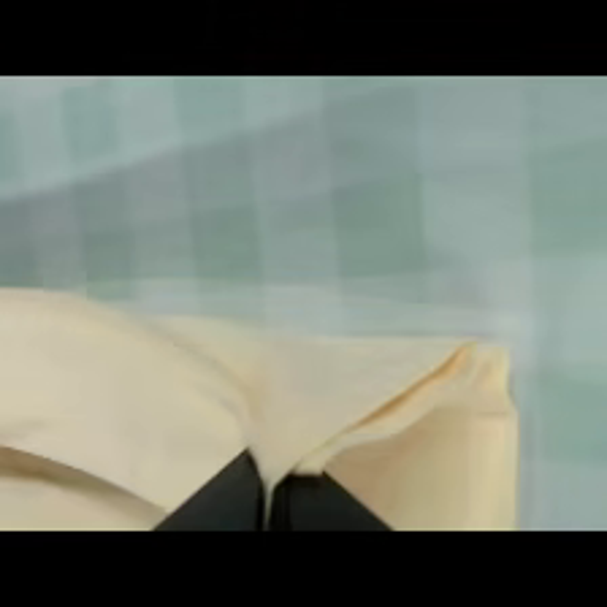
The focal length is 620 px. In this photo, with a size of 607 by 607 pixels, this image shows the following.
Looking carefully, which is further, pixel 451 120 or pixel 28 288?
pixel 28 288

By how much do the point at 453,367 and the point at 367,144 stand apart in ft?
0.326

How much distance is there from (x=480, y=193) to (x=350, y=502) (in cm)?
14.7

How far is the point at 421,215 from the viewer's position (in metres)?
0.253

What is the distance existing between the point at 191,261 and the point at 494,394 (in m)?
0.159

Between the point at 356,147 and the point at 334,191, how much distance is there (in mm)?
20

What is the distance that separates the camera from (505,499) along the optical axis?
25.1 cm

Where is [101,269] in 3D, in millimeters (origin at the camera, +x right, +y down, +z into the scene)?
(-91, -38, 350)

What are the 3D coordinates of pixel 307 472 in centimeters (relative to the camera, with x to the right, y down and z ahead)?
(1.2, 3.6, 16.6)

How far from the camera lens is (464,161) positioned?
241 mm

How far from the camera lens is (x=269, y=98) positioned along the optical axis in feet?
0.922

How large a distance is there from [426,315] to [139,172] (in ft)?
0.552

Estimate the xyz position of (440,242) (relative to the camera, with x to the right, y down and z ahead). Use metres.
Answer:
(0.071, -0.038, 0.251)

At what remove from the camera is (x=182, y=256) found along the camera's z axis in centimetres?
32.0

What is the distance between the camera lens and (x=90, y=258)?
1.158ft

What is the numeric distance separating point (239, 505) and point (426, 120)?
176 millimetres

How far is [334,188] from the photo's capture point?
0.889 ft

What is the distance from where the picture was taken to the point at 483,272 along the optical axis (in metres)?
0.244

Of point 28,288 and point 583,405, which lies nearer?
point 583,405

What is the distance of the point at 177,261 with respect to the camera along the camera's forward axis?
1.056 feet
